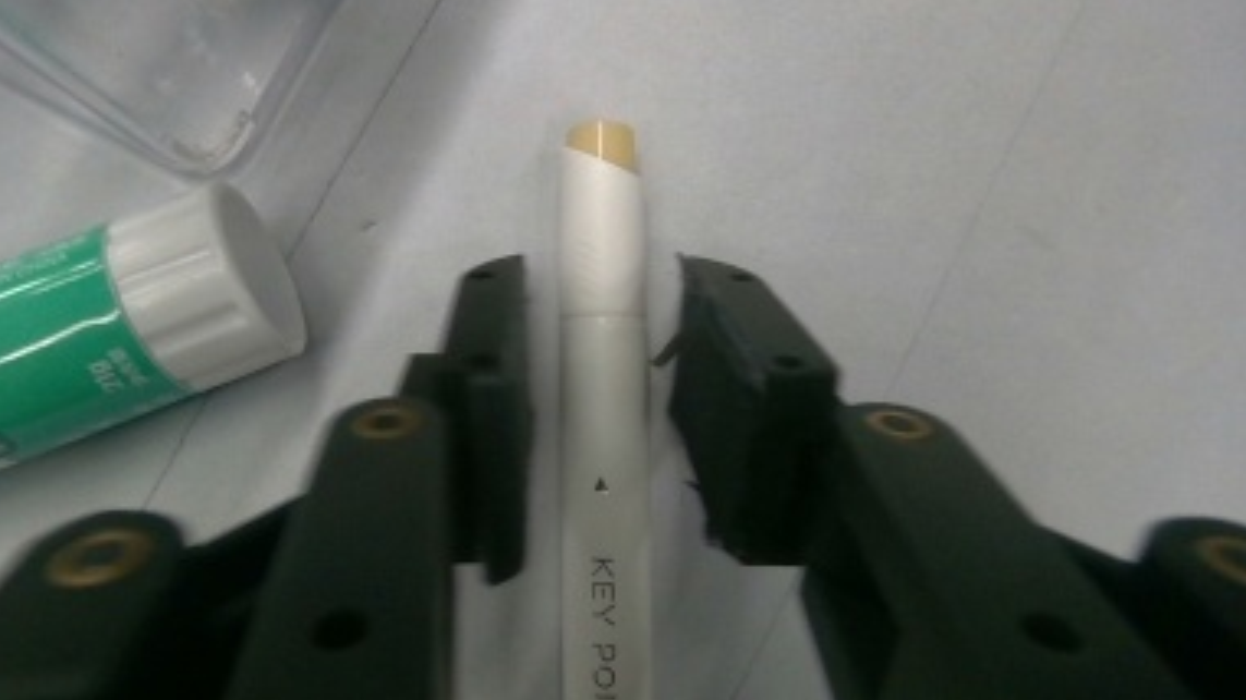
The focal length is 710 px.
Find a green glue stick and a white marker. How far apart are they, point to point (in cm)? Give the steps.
Green glue stick: at (60, 364), depth ≈ 8.6 cm
White marker: at (603, 485), depth ≈ 9.8 cm
Gap across the image ≈ 6.9 cm
Depth gap = 9.8 - 8.6 = 1.2 cm
Straight-line distance = √(gap across the image² + depth gap²) = √(6.9² + 1.2²) = 7.0 cm
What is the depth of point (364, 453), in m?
0.07
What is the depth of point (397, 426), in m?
0.07
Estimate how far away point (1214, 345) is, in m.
0.11
